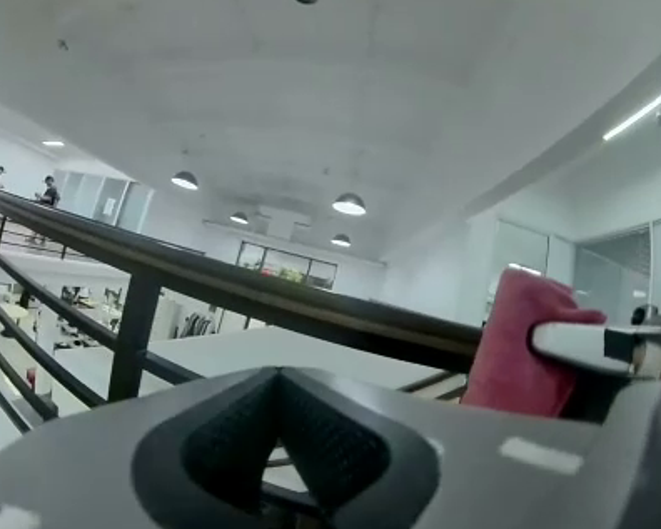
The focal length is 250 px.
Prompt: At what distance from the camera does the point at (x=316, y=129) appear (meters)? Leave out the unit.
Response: 3.789

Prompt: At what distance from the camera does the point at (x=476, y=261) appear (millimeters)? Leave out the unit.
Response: 2807

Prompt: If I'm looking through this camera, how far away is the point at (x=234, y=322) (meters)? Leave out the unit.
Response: 7.329

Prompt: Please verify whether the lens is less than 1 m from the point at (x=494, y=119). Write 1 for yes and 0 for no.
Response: 0

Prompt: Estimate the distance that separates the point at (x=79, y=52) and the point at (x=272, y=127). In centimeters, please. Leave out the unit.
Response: 327.1

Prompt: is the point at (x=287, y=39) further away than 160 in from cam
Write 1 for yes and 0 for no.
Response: 0

